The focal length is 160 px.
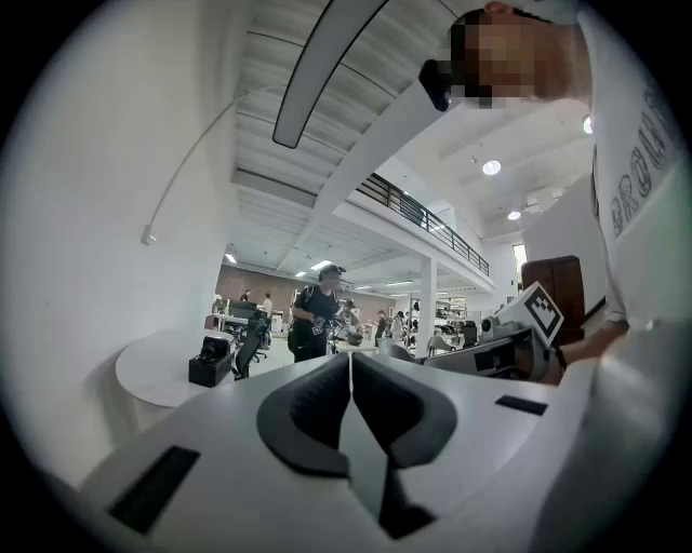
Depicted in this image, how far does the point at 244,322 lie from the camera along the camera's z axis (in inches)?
149.53

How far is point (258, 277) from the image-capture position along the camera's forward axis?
5399 millimetres

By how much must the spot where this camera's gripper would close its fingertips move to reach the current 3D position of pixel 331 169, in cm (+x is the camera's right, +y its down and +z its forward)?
(-16.0, -119.8, 148.0)

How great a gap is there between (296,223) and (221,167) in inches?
69.63

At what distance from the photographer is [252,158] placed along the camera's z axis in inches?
57.06

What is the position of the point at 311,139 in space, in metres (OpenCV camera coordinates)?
(-0.309, -1.244, 1.242)

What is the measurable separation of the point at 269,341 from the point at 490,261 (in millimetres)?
8829

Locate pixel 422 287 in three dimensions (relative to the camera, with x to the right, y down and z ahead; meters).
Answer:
(1.543, 0.273, 3.101)

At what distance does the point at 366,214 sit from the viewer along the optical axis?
91.45 inches

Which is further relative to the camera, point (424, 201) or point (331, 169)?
point (424, 201)

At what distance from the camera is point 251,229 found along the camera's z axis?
10.999ft

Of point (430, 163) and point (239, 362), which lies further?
point (430, 163)

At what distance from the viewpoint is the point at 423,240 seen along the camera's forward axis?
2964mm

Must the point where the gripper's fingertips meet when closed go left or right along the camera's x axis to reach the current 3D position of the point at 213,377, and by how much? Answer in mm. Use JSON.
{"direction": "left", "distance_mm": 515}

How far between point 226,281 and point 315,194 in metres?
4.957

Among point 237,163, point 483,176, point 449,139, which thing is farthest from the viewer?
point 483,176

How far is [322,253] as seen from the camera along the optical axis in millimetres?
4253

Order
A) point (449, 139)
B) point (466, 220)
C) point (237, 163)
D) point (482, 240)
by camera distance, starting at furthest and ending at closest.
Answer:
point (482, 240), point (466, 220), point (449, 139), point (237, 163)

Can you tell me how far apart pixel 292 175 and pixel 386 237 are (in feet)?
5.246

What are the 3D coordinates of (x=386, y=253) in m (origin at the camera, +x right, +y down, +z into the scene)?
(0.965, -0.495, 3.750)

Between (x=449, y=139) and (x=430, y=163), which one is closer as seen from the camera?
(x=449, y=139)

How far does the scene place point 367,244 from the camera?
3.489 m

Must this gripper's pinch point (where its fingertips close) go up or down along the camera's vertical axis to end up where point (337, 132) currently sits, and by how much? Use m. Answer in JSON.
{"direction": "up", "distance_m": 1.292}

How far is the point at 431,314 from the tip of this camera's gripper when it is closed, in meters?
3.280

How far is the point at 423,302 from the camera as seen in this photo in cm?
299.7

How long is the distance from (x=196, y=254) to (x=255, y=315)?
213.7 cm

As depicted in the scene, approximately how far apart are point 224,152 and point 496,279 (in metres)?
8.706
